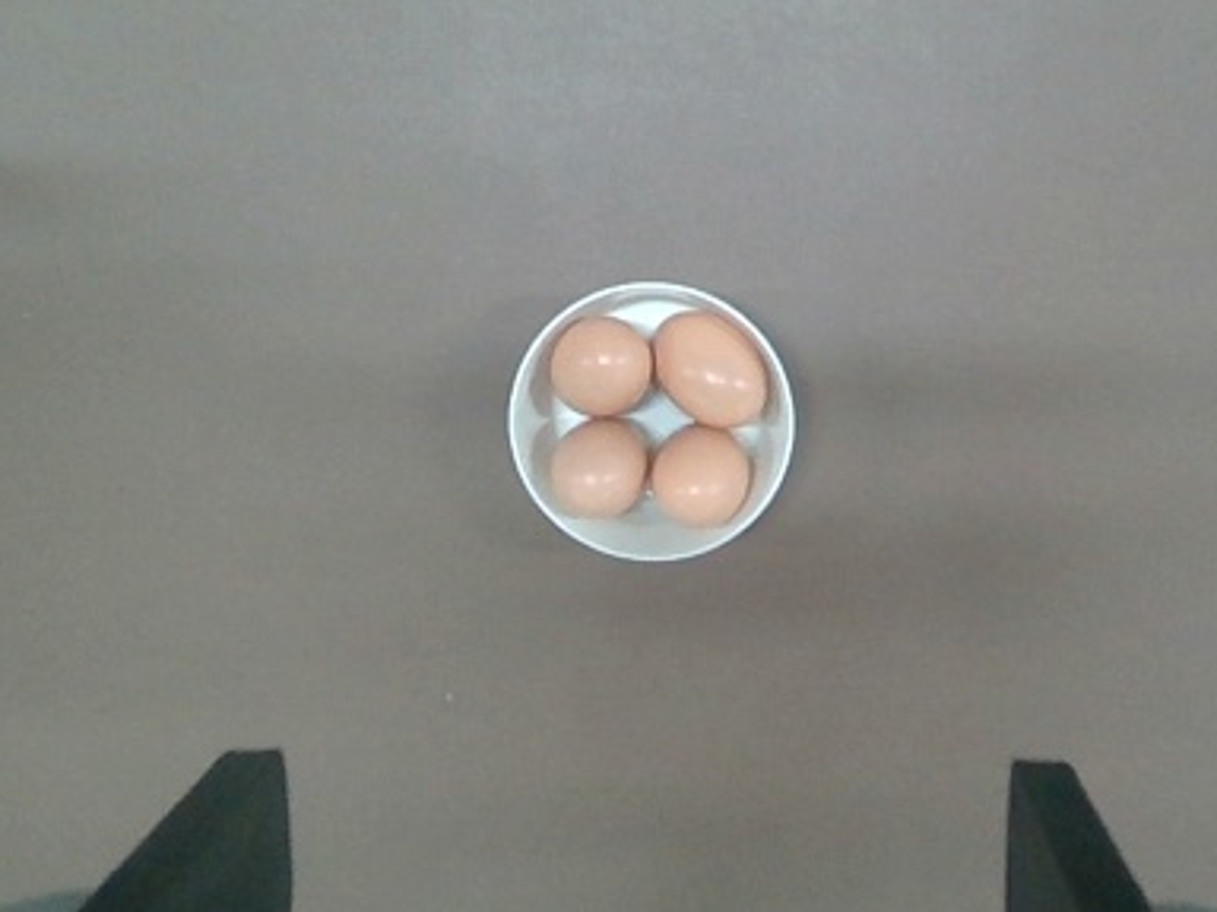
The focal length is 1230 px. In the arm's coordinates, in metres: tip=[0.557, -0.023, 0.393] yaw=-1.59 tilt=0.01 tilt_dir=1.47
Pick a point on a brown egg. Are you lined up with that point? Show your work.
Brown egg: pixel (708, 362)
Going straight down, the gripper lands at: (712, 390)
Offset right in the image ≈ -0.001 m
Offset up in the image ≈ 0.012 m
Image right, in the arm's axes = (cos(yaw), sin(yaw)) = (cos(-1.59), sin(-1.59)) = (-0.019, -1.000)
Image up, in the arm's axes = (-sin(yaw), cos(yaw)) = (1.000, -0.019)
Move = offset right × image right + offset up × image up = -0.001 × (-0.019, -1.000) + 0.012 × (1.000, -0.019) = (0.012, 0.001) m
Target = tip + move = (0.557, -0.023) + (0.012, 0.001) = (0.569, -0.022) m
Length of the move = √(0.012² + 0.001²) = 0.012 m
Lined up (within 0.02 m)? 0.012 < 0.02, so yes
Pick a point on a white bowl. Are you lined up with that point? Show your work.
White bowl: pixel (644, 530)
Going straight down, the gripper lands at: (712, 390)
Offset right in the image ≈ -0.030 m
Offset up in the image ≈ -0.060 m
Image right, in the arm's axes = (cos(yaw), sin(yaw)) = (cos(-1.59), sin(-1.59)) = (-0.019, -1.000)
Image up, in the arm's axes = (-sin(yaw), cos(yaw)) = (1.000, -0.019)
Move = offset right × image right + offset up × image up = -0.030 × (-0.019, -1.000) + (-0.060) × (1.000, -0.019) = (-0.059, 0.031) m
Target = tip + move = (0.557, -0.023) + (-0.059, 0.031) = (0.498, 0.008) m
Length of the move = √((-0.059)² + 0.031²) = 0.067 m
Lined up (within 0.02 m)? 0.067 ≥ 0.02, so no
